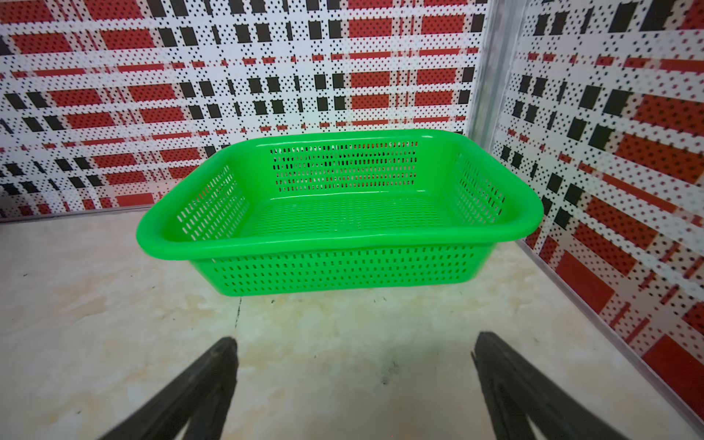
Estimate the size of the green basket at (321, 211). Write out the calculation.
True span ≈ 37.4 cm
Edge pixels: (140, 222), (539, 199)
Span in pixels = √((539 − 140)² + (222 − 199)²) = 400 px
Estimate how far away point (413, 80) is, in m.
0.441
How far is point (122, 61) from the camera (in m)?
0.382
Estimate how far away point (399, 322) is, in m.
0.250
